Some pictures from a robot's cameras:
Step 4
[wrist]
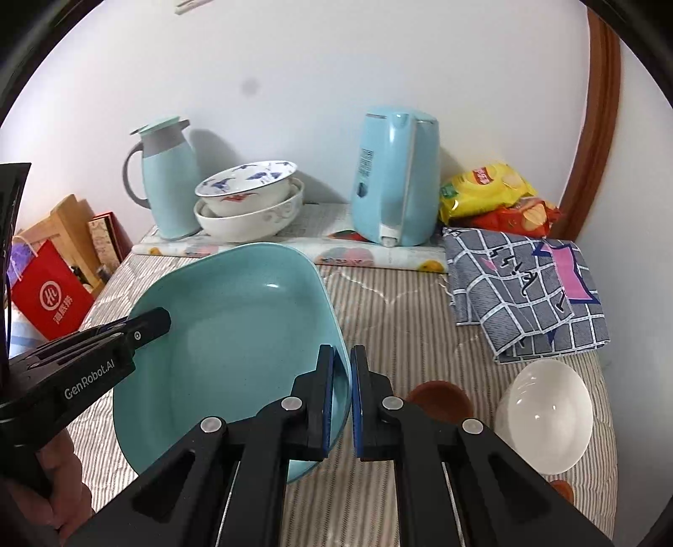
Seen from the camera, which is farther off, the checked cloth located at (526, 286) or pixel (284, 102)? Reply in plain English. Pixel (284, 102) is deeper.
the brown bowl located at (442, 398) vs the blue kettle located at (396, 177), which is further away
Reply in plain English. The blue kettle is the more distant one.
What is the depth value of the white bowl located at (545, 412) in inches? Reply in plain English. It's about 8.3 inches away.
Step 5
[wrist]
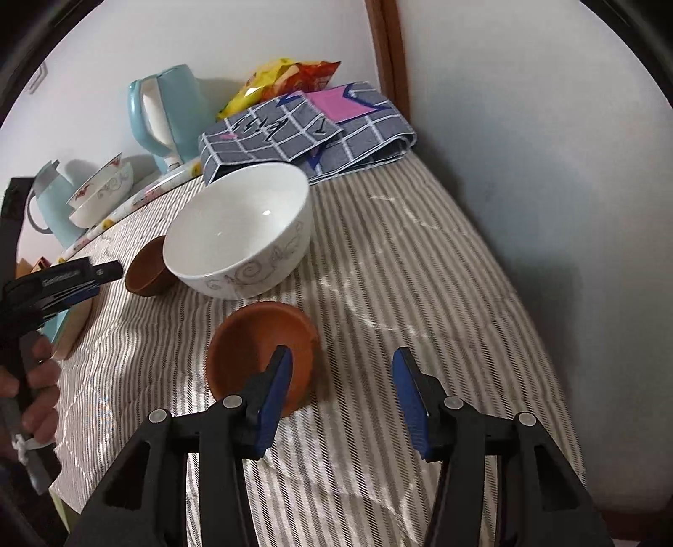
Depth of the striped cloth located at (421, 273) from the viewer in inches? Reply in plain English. Depth: 7.4 inches.
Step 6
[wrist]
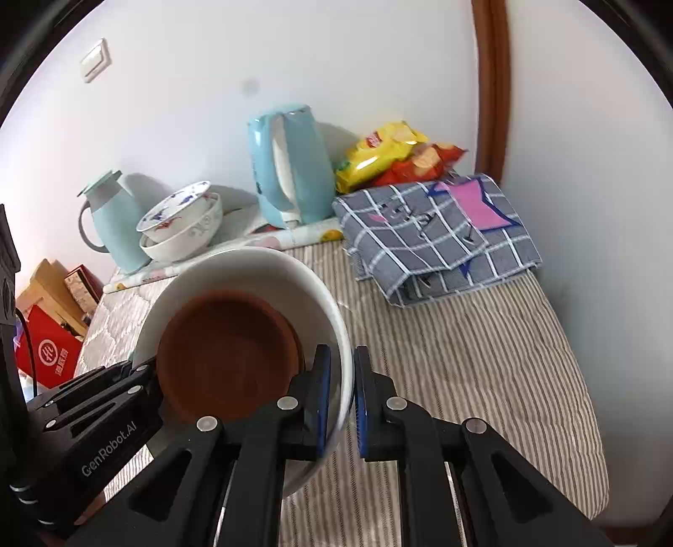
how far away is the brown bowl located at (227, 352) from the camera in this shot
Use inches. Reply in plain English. About 4.8 inches from the camera.
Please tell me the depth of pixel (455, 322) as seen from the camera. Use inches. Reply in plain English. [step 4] Depth: 12.0 inches.
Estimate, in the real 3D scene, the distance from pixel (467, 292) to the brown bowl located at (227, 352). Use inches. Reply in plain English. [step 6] The distance is about 11.8 inches.
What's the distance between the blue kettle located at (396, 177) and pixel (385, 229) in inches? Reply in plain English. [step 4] I'd say 4.1 inches.
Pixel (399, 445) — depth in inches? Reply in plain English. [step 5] Roughly 4.9 inches.
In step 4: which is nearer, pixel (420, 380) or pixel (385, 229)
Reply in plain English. It looks like pixel (420, 380) is nearer.
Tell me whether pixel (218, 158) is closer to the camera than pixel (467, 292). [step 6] No
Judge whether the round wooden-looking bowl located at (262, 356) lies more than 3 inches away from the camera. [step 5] Yes
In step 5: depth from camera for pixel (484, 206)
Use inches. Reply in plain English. Estimated at 13.9 inches.
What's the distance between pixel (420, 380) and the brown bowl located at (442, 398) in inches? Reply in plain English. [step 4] They're about 1.4 inches apart.
